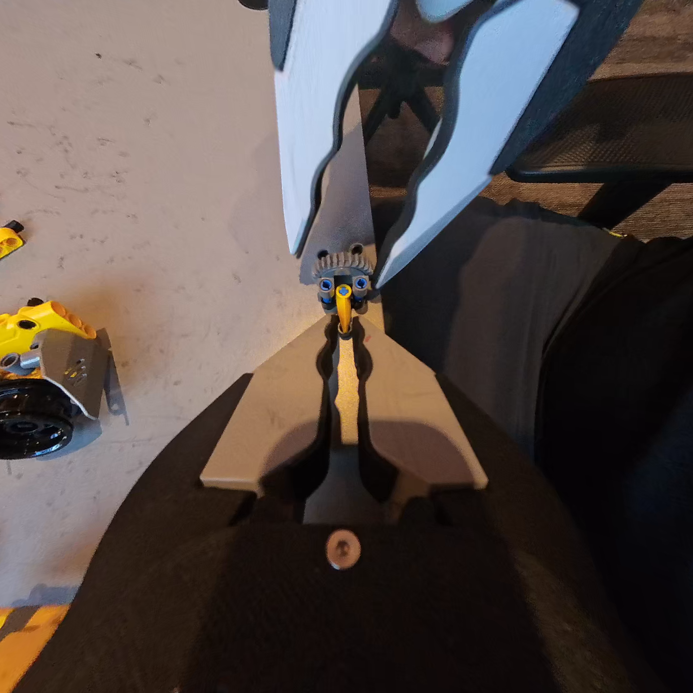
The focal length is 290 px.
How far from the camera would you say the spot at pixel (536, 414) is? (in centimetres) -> roughly 22.8 cm
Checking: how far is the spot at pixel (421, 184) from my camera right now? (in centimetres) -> roughly 10.7 cm
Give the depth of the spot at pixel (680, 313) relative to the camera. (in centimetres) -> roughly 16.5 cm
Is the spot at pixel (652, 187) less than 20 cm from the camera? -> no
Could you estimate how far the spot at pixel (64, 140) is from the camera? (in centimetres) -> roughly 17.9 cm
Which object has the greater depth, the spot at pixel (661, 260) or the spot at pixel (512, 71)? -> the spot at pixel (661, 260)
